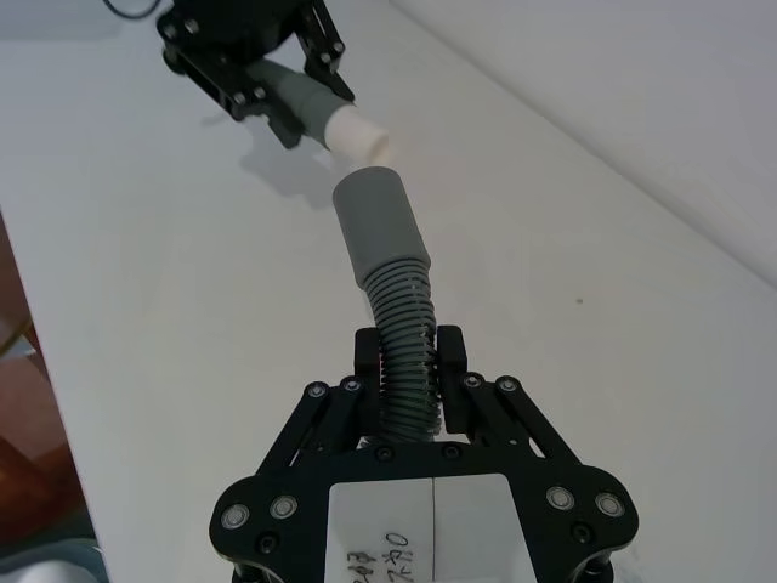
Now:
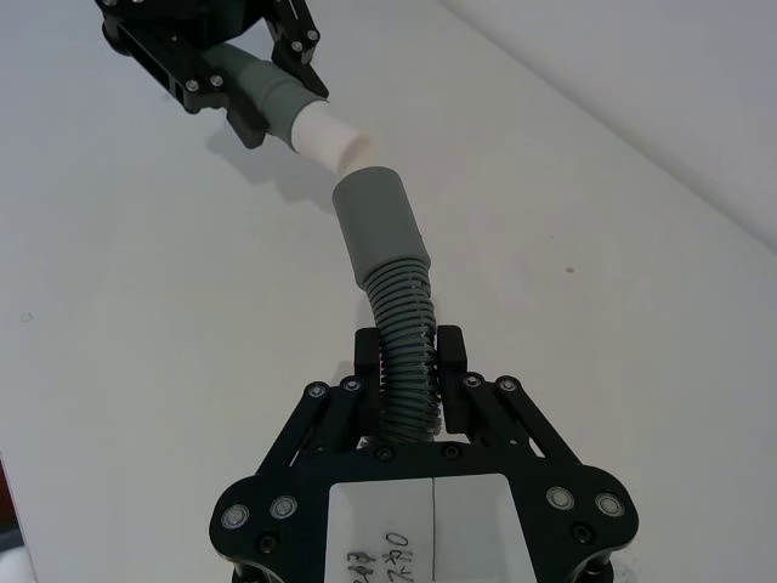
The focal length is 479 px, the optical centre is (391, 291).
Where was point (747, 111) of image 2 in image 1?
[742, 162]
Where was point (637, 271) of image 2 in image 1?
[649, 311]
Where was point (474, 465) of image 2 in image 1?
on the gripper
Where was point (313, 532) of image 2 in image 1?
on the gripper
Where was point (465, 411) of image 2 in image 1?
on the gripper
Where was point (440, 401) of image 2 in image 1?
on the gripper
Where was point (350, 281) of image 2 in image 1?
hidden
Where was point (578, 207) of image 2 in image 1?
[590, 253]
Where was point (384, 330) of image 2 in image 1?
on the gripper
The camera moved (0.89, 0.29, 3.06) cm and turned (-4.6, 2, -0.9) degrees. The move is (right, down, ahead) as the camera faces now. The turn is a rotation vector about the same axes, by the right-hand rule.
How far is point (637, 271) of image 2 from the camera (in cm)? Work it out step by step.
In image 1: (649, 311)
Lens distortion: small
Corrected for the turn = (649, 311) rotated by (4.6, -2, 0.9) degrees = (628, 276)
Parallax in x = 628 - 637 = -9 px, too small to triangulate
Estimated depth ≈ 30.5 cm
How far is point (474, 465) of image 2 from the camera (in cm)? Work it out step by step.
In image 1: it moves with the camera, so can't triangulate
Estimated depth ≈ 11.4 cm
